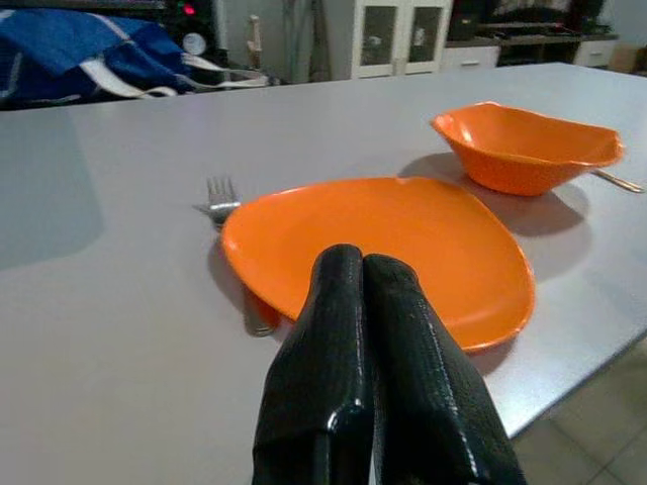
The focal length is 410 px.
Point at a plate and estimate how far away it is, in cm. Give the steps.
Pixel: (483, 282)
Edge pixels: (225, 224), (533, 279)
Size in pixels = √((533 − 225)² + (279 − 224)²) = 313 px
Real size ≈ 22.8 cm
Depth = focal length × real size ÷ size in pixels = 410 × 22.8 ÷ 313 = 29.9 cm
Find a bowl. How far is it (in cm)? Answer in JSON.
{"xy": [556, 149], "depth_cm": 46.9}
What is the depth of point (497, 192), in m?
0.429
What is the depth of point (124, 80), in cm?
74.9
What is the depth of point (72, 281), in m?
0.274
